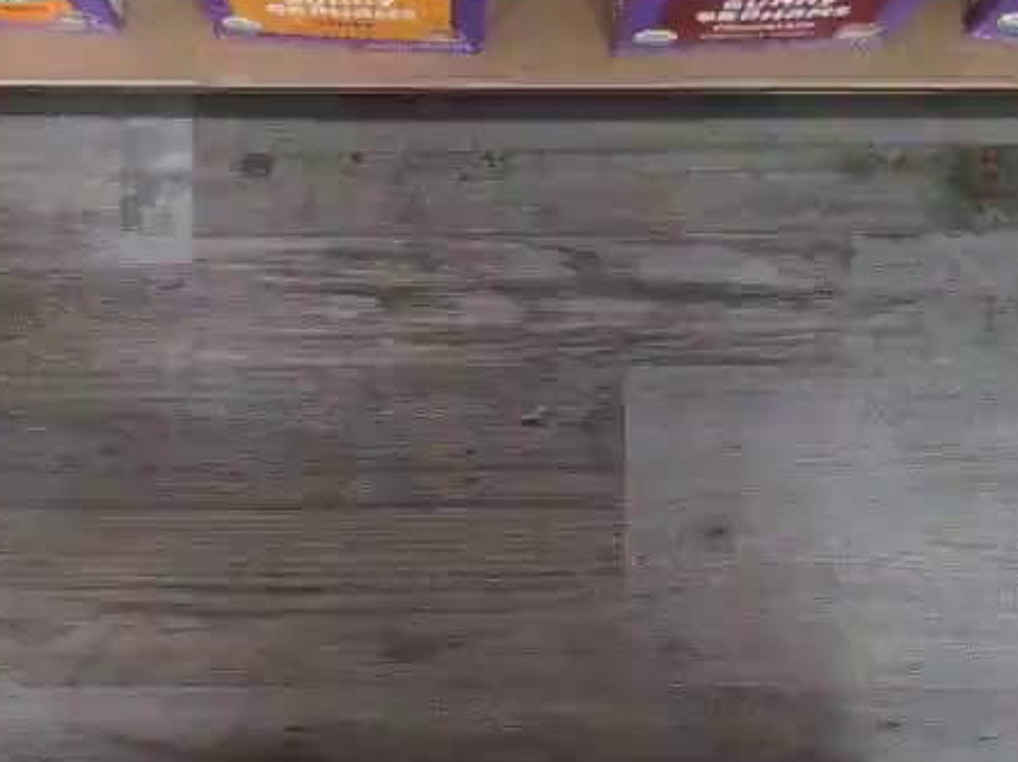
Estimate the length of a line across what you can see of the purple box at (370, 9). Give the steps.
True size ≈ 13.6 cm
Endpoints: (204, 9), (486, 9)
Size in the image = 486 − 204 = 282 px
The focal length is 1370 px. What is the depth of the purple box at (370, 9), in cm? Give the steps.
Distance = focal length × true size / size in the image = 1370 × 13.6 / 282 = 66.1 cm
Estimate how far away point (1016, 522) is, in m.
0.782
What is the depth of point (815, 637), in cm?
78.6
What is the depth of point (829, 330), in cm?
78.5
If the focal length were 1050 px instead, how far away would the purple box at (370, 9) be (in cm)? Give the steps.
Distance = focal length × true size / size in the image = 1050 × 13.6 / 282 = 50.6 cm
